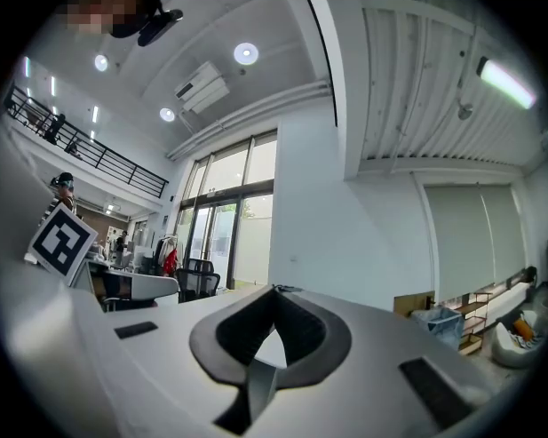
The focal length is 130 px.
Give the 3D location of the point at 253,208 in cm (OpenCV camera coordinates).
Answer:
(-43.3, -22.7, 281.5)

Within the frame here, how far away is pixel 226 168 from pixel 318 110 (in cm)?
290.4

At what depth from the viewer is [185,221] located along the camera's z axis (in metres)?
3.794

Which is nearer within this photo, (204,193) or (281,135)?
(281,135)

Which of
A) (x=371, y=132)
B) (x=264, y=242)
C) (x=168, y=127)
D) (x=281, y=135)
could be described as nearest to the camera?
(x=371, y=132)

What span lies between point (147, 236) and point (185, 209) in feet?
6.282

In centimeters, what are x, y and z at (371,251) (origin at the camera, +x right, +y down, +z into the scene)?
(125.0, 42.2, 147.9)

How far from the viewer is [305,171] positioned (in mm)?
2232

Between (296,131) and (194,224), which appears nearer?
(296,131)

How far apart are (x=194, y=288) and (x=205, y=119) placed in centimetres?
510.6

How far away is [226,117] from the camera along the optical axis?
3240 mm

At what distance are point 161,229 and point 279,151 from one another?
4465mm

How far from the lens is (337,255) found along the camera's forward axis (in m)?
1.643

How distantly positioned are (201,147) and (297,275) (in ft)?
16.828

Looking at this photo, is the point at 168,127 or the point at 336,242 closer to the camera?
the point at 336,242

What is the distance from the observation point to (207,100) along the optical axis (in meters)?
3.020

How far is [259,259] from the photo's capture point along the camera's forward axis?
238.6 centimetres

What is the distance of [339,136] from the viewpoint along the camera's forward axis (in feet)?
5.087

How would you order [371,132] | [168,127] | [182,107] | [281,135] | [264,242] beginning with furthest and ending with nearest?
1. [168,127]
2. [182,107]
3. [281,135]
4. [264,242]
5. [371,132]

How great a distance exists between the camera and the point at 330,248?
1703 mm

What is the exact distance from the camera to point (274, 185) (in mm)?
2388

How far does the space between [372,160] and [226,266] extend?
3.283 metres

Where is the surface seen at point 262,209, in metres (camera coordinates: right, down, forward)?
(-0.236, -0.200, 2.721)
